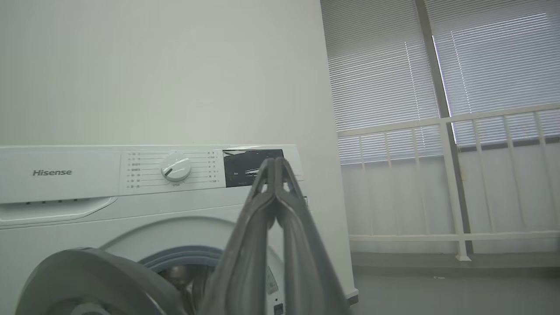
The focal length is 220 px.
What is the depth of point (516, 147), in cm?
136.1
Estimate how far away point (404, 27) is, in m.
1.60
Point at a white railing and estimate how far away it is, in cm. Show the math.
Position in the image: (460, 236)
Opposite edges: (448, 118), (465, 260)
Size in the image = √((465 − 448)² + (260 − 118)²) = 143 px
Physical size ≈ 104.7 cm
Depth = focal length × physical size ÷ size in the image = 220 × 104.7 ÷ 143 = 161.1 cm
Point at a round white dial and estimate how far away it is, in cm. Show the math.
Position in the image: (176, 164)
Opposite edges: (166, 158), (185, 177)
Size in the image = √((185 − 166)² + (177 − 158)²) = 27 px
Physical size ≈ 5.4 cm
Depth = focal length × physical size ÷ size in the image = 220 × 5.4 ÷ 27 = 44.0 cm
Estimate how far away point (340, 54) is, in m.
1.80
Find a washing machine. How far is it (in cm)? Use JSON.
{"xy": [138, 201], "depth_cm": 39.8}
